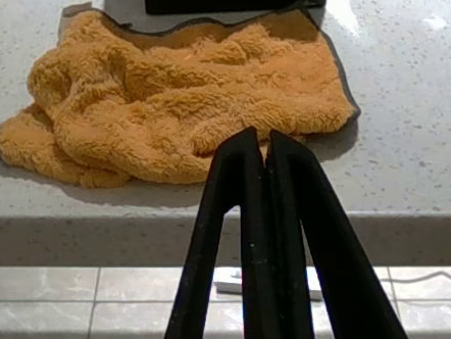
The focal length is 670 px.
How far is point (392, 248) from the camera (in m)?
0.338
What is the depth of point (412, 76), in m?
0.423
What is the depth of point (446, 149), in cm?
36.8
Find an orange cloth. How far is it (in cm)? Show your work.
Location: (144, 96)
Edges: (34, 98), (350, 98)
Apparent size = 350 - 34 = 316 px
Physical size ≈ 18.4 cm
Distance from the camera = focal length · physical size / apparent size = 670 · 18.4 / 316 = 39.0 cm
